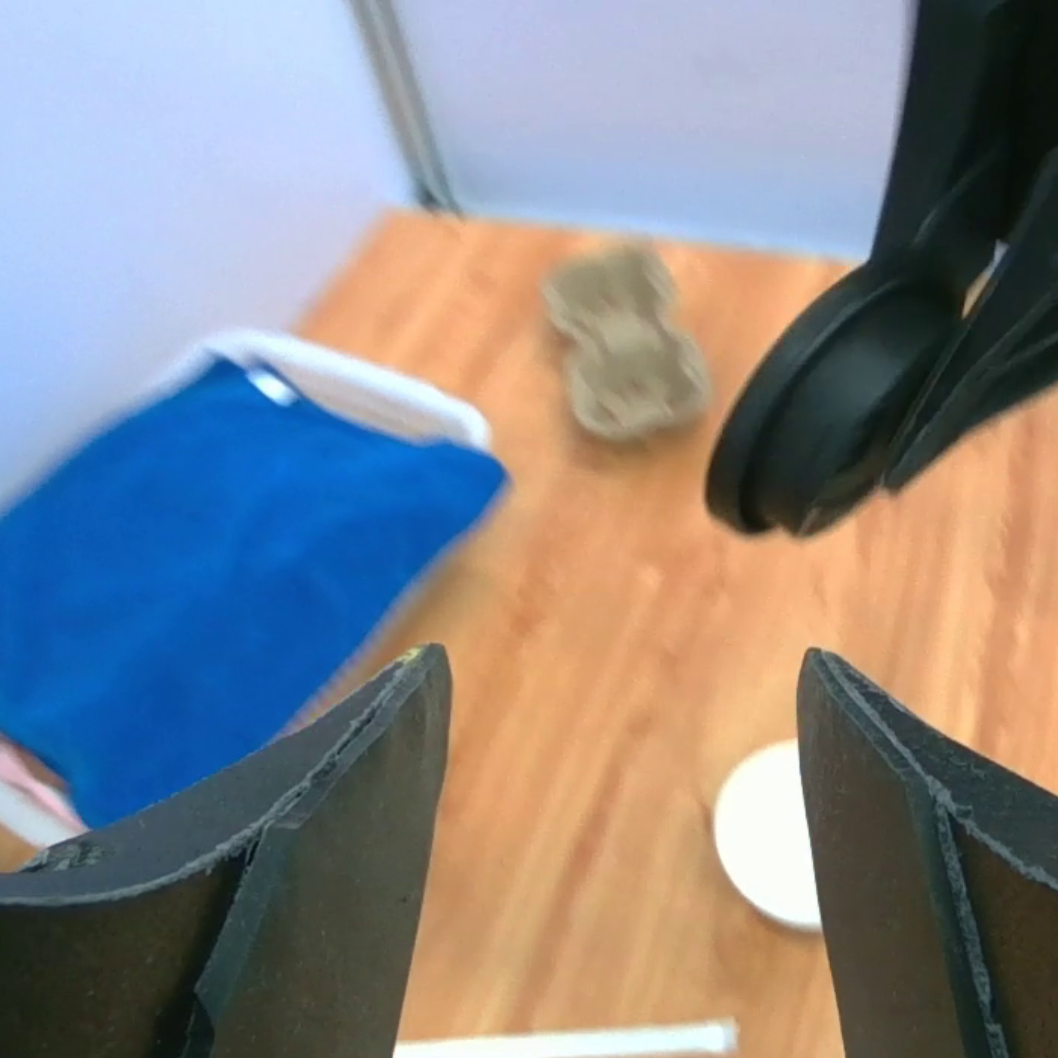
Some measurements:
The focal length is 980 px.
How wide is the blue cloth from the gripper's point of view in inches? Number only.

10.9

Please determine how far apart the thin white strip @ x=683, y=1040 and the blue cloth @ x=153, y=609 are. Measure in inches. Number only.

14.5

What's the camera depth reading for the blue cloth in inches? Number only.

21.4

